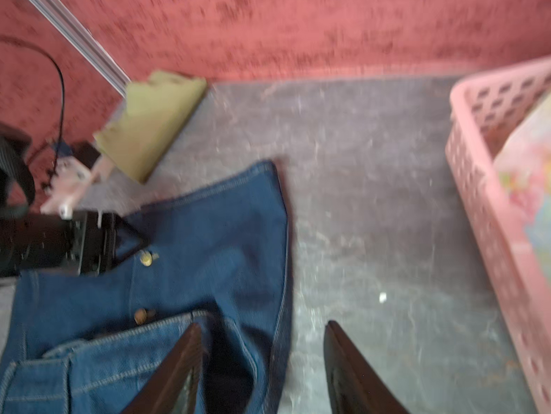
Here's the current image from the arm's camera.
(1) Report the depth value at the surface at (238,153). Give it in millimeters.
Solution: 380 mm.
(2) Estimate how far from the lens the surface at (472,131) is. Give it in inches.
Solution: 7.7 in.
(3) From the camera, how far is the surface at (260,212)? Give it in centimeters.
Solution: 31.4 cm.
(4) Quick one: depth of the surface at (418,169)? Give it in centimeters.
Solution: 28.4 cm.
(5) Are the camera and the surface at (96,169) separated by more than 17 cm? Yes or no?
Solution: Yes.
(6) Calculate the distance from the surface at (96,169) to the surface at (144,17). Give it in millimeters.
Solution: 341 mm.
